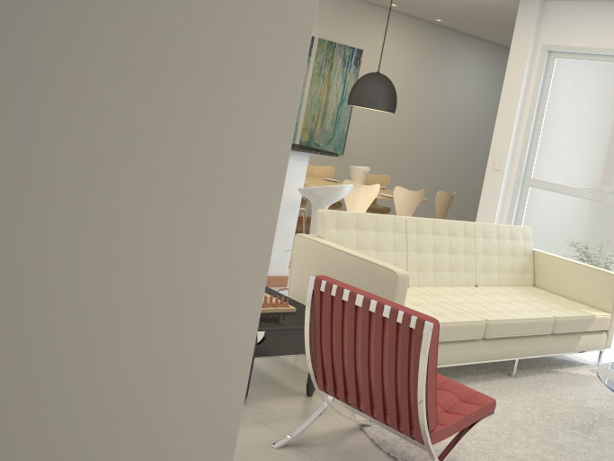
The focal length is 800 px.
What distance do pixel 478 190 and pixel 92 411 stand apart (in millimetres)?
12022

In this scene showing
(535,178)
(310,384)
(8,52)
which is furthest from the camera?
(535,178)

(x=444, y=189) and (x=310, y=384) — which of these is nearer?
(x=310, y=384)

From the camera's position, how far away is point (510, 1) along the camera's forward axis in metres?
8.86

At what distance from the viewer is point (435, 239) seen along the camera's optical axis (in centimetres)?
590

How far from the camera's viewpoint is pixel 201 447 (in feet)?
6.87

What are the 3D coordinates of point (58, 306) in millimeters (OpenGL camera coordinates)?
(-536, -163, -1755)

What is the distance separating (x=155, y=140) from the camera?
1.80 m

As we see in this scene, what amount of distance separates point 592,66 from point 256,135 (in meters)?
6.89

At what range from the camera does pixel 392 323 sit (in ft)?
10.9

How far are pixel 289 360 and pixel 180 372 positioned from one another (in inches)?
121

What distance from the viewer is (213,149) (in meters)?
1.90

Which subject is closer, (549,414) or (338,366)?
(338,366)

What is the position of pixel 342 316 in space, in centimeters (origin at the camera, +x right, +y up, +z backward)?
(16, -38, -354)

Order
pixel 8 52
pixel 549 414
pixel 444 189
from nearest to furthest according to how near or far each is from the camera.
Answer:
pixel 8 52, pixel 549 414, pixel 444 189

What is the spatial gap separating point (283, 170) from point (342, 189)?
14.3 ft

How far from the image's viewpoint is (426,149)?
12319 mm

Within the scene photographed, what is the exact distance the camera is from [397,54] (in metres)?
11.5

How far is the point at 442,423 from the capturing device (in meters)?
3.47

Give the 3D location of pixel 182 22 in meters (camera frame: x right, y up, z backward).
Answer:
(-0.28, 0.47, -1.77)

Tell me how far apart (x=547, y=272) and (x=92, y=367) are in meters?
5.35

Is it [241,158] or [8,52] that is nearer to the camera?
[8,52]

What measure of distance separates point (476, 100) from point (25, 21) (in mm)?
11834
